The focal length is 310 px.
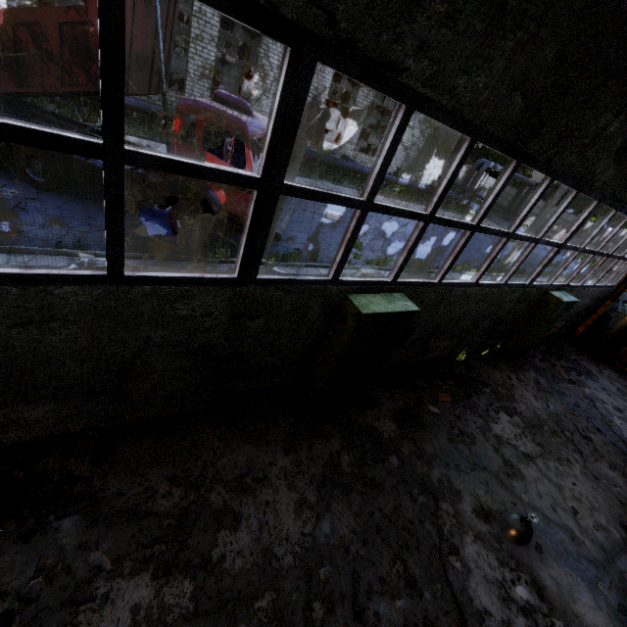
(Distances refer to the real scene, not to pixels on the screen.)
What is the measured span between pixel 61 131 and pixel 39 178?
30.2 ft

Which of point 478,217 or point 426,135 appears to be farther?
point 426,135

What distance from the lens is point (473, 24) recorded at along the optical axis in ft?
10.1

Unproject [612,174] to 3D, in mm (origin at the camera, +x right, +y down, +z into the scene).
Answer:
(6172, -2859, 6465)

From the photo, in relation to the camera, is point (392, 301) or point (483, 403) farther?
point (483, 403)

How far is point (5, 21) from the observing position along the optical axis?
268 inches

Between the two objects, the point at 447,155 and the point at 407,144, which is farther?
the point at 447,155

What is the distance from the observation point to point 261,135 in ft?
28.0

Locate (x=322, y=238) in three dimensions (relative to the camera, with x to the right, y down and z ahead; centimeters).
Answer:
(41, -330, 1379)

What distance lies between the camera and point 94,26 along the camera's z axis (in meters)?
6.71

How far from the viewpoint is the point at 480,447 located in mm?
6793

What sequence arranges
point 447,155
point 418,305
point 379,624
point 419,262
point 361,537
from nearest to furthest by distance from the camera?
point 379,624
point 361,537
point 418,305
point 419,262
point 447,155

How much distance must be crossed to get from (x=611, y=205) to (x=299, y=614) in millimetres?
10295

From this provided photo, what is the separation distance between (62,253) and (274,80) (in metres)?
22.6

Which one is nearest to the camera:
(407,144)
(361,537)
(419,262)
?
(361,537)

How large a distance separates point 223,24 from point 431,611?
45974mm

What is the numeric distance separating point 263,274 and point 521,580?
6.06 m

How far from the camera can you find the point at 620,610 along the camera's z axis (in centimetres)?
495

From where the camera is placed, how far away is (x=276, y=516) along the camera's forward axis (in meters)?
4.37

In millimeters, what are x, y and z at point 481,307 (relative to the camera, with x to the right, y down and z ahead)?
(4139, -157, 7723)

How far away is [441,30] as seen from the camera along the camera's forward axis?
298 centimetres

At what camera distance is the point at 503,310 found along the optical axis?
8.55 metres

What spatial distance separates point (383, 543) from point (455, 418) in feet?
11.8
